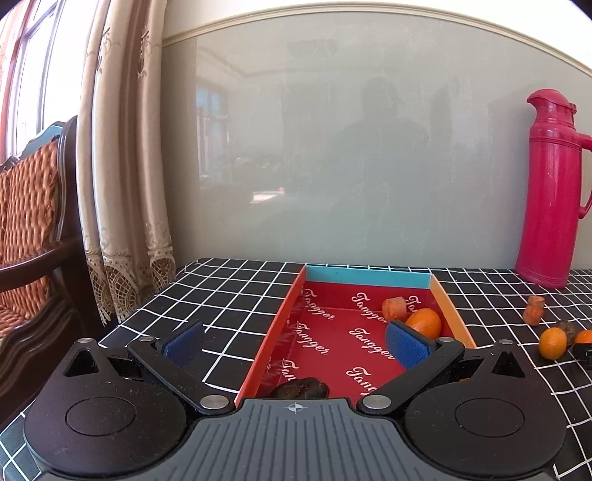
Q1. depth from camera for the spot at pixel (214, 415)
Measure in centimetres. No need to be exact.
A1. 6cm

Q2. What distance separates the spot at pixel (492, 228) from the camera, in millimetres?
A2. 465mm

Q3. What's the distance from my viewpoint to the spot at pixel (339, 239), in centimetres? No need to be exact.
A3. 54cm

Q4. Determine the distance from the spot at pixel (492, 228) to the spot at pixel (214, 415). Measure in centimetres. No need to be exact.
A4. 60cm

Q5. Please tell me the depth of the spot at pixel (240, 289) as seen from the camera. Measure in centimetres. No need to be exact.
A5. 41cm

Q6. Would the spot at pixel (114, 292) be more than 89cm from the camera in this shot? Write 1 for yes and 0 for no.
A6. 0

